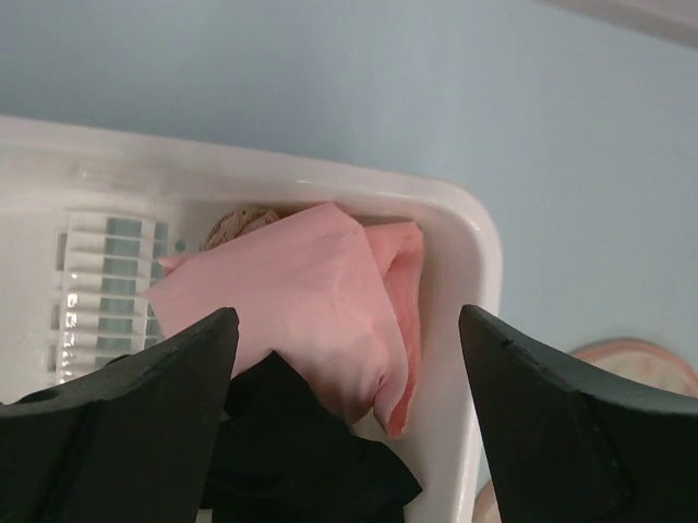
Operator: Is the gripper more to the left than the bra at <238, 226> is? True or false?
Robot: False
Operator: what's the forward distance to the bra at <238, 226> from the fingertips along the gripper's pointing direction
In metres, please. Round it.
Robot: 0.09 m
